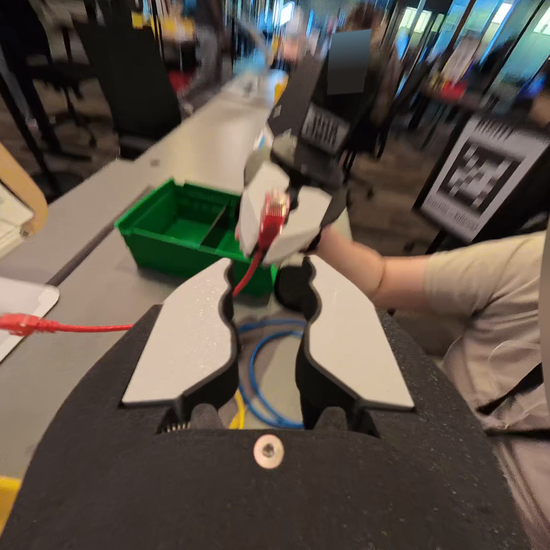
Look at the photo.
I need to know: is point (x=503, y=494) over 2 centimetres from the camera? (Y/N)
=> Y
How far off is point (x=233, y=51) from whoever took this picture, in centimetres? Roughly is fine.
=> Roughly 378 centimetres.
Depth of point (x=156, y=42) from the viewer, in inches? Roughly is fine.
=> Its depth is about 52 inches.
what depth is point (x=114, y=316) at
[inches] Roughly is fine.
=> Point (x=114, y=316) sits about 16 inches away.
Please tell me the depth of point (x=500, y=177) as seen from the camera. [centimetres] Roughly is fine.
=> The depth is 63 centimetres.
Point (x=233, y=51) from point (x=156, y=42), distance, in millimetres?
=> Roughly 3270 millimetres.
